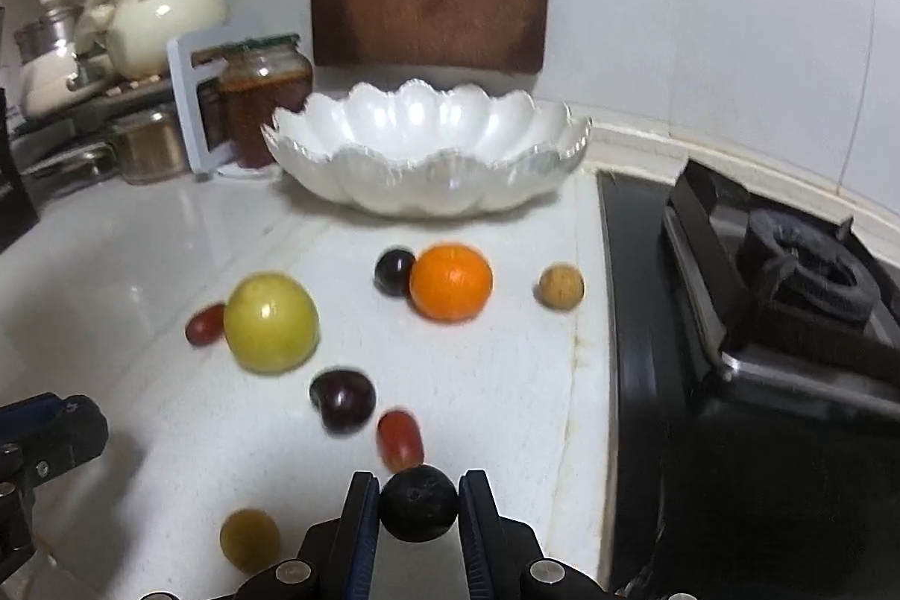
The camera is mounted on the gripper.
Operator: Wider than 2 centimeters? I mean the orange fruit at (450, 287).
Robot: yes
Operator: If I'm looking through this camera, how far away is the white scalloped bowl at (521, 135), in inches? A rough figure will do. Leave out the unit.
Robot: 17
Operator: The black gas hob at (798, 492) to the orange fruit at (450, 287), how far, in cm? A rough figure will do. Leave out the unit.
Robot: 20
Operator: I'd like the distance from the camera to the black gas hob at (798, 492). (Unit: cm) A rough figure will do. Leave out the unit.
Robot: 15
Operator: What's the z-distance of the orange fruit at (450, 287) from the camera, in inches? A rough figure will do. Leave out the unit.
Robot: 9
